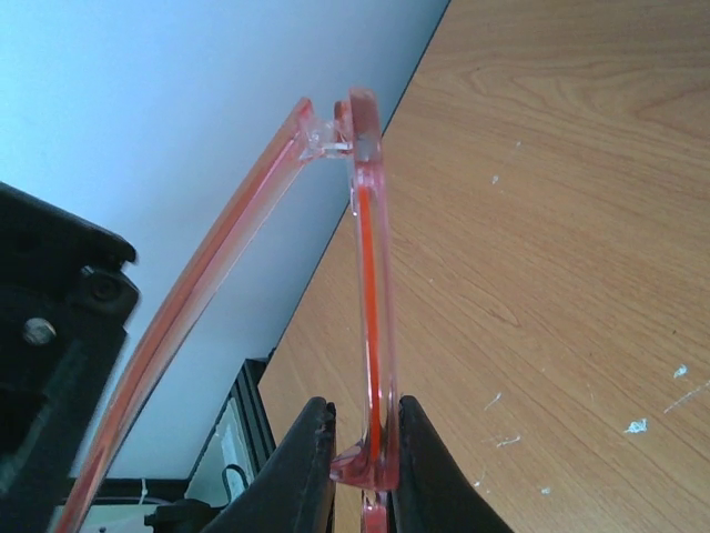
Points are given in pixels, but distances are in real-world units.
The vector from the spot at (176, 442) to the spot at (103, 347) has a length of 73.8 centimeters.
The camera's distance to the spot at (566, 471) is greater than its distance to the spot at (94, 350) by 14.5 centimeters.
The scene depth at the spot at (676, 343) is 23.6 centimeters.
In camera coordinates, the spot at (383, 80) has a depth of 60.9 centimeters.
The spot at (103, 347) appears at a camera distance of 12.1 centimeters.
